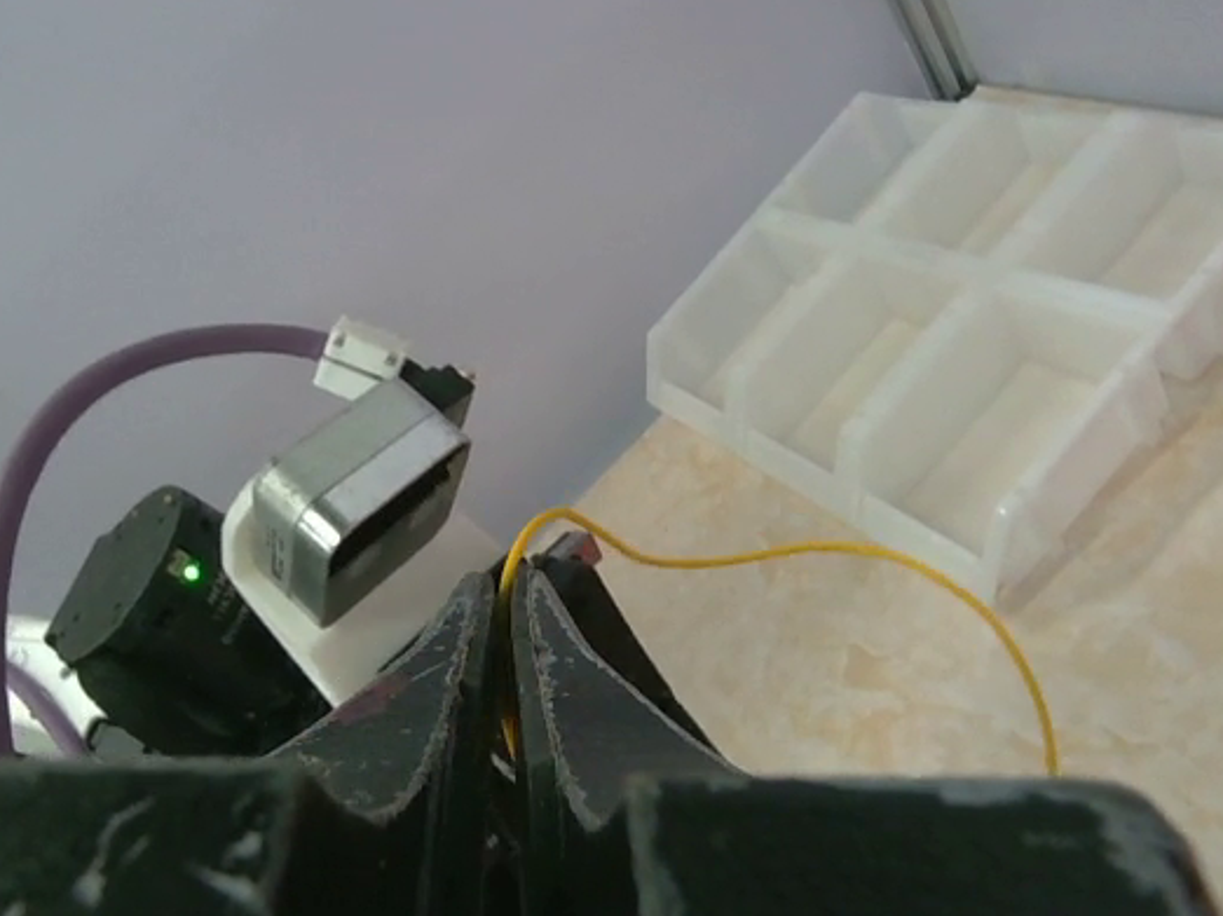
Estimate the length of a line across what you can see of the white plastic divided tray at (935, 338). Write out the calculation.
Physical size ≈ 32.9 cm
Edge pixels: (806, 496), (1141, 114)
Apparent size = √((1141 - 806)² + (496 - 114)²) = 508 px
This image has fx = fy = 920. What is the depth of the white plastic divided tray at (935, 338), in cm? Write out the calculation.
Distance from the camera = focal length × physical size / apparent size = 920 × 32.9 / 508 = 59.6 cm
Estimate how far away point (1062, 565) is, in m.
0.543
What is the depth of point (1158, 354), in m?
0.504
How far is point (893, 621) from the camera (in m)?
0.590
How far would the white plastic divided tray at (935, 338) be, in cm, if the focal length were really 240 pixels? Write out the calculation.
Distance from the camera = focal length × physical size / apparent size = 240 × 32.9 / 508 = 15.5 cm
